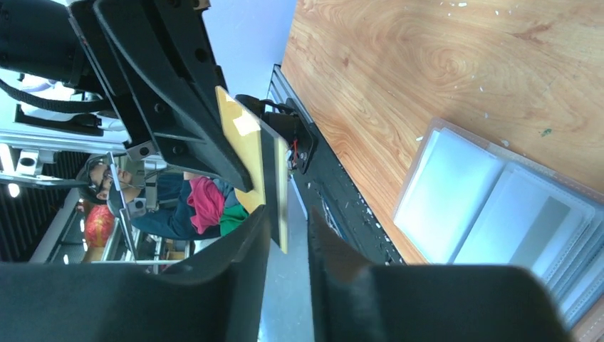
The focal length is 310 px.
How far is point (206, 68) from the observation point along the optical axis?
17.6 centimetres

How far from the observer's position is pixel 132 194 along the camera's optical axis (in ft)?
3.078

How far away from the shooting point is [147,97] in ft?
0.605

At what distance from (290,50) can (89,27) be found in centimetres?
58.6

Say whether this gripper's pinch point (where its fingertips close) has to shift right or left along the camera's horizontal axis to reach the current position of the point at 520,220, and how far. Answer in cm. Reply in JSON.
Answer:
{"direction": "right", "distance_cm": 13.4}

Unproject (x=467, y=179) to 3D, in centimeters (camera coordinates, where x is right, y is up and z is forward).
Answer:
(11.8, -0.7, 21.4)

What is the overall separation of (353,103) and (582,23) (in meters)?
0.252

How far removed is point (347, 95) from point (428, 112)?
0.540 ft

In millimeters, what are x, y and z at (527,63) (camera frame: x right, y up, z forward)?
(147, 68, 195)

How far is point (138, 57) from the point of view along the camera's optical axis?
0.162 m

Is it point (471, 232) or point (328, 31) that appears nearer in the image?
point (471, 232)

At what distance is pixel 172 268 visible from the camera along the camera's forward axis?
73 mm

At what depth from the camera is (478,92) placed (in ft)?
0.748

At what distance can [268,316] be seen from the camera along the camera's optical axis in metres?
0.664

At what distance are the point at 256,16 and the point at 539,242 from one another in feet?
2.413

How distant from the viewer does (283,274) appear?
0.603 m

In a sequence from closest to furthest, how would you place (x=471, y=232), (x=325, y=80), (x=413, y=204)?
(x=471, y=232) < (x=413, y=204) < (x=325, y=80)

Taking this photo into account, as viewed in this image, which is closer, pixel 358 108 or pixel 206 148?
pixel 206 148

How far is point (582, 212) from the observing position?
0.146 metres

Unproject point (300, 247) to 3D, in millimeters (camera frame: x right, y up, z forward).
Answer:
(3, -135, 529)

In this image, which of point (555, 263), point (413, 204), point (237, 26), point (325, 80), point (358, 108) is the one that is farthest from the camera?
point (237, 26)

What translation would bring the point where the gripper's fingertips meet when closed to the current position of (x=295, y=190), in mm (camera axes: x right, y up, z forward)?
(-2, -20, 427)

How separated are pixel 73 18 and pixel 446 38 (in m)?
0.269

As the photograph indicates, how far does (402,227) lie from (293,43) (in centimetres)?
54.6

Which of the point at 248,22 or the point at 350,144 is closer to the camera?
the point at 350,144

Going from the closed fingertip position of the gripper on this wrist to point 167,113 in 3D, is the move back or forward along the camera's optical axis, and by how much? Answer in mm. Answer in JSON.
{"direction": "forward", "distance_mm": 45}

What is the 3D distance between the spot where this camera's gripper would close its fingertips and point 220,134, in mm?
55
